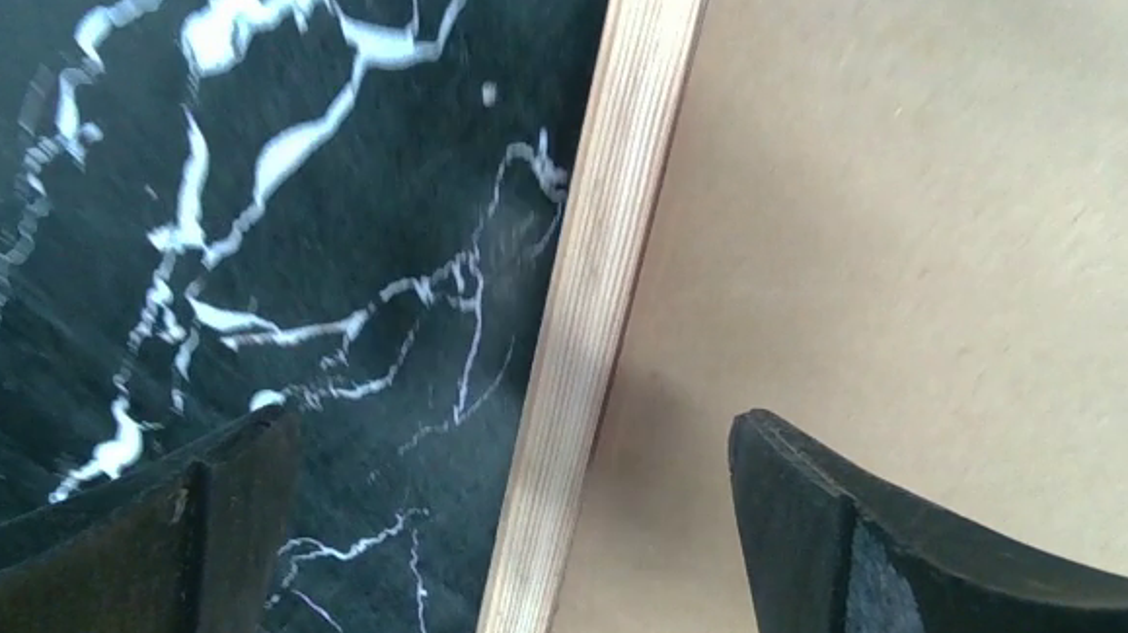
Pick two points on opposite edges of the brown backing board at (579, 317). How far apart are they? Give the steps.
Real size ≈ 1.6 cm
Endpoints: (545, 310), (622, 326)
Apparent size = √((622 − 545)² + (326 − 310)²) = 79 px
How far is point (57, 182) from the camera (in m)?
0.192
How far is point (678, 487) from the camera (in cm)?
18.8
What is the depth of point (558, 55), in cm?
16.9
